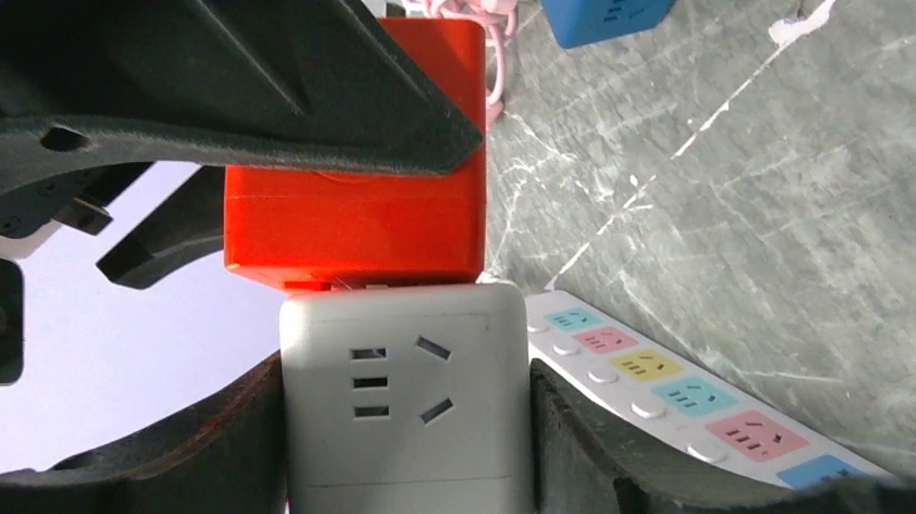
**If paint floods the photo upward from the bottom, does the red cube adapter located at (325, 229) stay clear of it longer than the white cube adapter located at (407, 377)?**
yes

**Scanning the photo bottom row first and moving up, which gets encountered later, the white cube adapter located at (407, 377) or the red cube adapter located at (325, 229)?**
the red cube adapter

